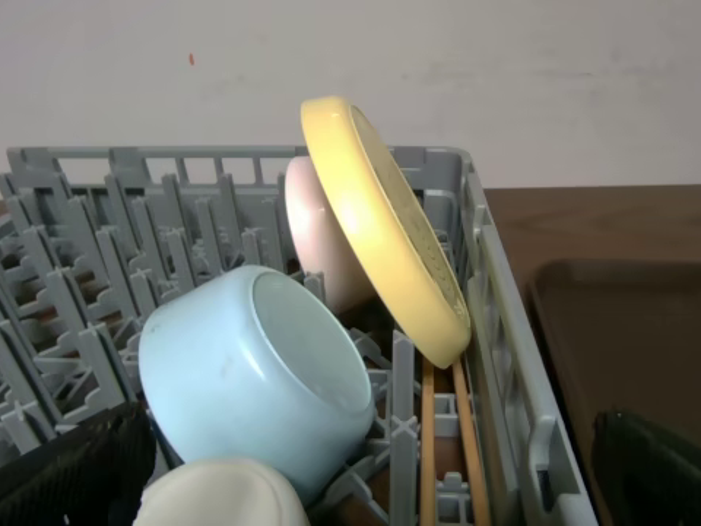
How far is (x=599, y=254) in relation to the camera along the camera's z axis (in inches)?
18.16

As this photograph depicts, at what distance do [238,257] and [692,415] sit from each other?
37.6 cm

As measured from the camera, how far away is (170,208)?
454 mm

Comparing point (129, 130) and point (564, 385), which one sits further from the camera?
point (129, 130)

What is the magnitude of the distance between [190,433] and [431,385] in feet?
0.537

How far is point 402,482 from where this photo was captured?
0.195 m

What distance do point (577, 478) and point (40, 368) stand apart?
341 millimetres

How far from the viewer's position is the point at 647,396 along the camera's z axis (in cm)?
30.2

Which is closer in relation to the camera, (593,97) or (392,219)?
(392,219)

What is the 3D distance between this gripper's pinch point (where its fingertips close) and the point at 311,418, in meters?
0.099

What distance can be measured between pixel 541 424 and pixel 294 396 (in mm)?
95

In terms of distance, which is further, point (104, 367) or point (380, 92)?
point (380, 92)

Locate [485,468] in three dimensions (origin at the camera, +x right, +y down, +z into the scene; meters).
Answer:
(0.073, 0.110, 0.251)

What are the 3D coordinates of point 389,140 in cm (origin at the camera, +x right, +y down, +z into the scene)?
(4.8, -15.0, 58.3)

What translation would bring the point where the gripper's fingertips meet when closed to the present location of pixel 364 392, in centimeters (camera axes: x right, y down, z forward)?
(0.4, 3.0, 13.8)

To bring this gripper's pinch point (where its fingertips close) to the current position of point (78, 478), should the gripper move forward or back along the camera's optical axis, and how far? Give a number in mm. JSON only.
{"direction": "back", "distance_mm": 19}

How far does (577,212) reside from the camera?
1.779ft

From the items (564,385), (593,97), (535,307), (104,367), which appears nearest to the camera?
(104,367)

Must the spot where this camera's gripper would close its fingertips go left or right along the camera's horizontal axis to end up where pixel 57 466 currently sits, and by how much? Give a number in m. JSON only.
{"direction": "left", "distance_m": 0.046}

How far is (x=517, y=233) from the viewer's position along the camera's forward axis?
1.665 ft

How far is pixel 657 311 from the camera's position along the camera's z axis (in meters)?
0.378

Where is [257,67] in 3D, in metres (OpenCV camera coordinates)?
(-0.106, -0.223, 0.546)

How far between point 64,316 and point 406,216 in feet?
0.743

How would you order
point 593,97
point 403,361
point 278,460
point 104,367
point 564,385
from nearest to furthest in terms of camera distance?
1. point 278,460
2. point 403,361
3. point 104,367
4. point 564,385
5. point 593,97

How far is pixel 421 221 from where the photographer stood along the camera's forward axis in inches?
12.72

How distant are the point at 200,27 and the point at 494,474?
0.526 m

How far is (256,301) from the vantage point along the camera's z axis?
0.663 ft
